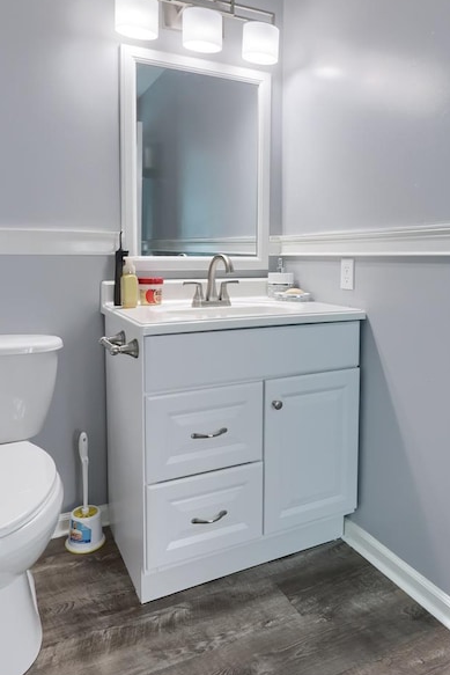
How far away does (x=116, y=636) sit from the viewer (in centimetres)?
147

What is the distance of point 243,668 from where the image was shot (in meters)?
1.35

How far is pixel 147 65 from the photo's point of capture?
1806mm

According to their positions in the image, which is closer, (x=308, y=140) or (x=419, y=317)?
(x=419, y=317)

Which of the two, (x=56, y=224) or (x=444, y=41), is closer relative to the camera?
(x=444, y=41)

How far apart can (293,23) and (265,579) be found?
6.80 ft

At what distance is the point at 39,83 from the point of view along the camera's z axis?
166cm

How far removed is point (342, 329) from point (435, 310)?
1.08 ft

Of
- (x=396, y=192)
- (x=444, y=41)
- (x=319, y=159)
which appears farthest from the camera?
(x=319, y=159)

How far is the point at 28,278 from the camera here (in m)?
1.75

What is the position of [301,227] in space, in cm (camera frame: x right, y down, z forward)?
(32, -46, 203)

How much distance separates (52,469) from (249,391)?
576 millimetres

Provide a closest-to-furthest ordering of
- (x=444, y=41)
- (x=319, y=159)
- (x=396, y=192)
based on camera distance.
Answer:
(x=444, y=41), (x=396, y=192), (x=319, y=159)

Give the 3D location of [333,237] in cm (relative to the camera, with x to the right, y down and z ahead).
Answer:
(40, -37, 182)

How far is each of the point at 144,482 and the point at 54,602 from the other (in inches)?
18.7

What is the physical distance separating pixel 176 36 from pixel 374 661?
2.10m

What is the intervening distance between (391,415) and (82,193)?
129 centimetres

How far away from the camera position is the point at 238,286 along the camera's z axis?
82.2 inches

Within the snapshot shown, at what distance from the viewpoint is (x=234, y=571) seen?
1.70 meters

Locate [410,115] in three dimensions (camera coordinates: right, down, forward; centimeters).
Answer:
(56, -67, 142)

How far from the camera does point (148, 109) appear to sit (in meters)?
1.83

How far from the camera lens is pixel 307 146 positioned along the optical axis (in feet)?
6.38

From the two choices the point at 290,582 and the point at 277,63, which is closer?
the point at 290,582
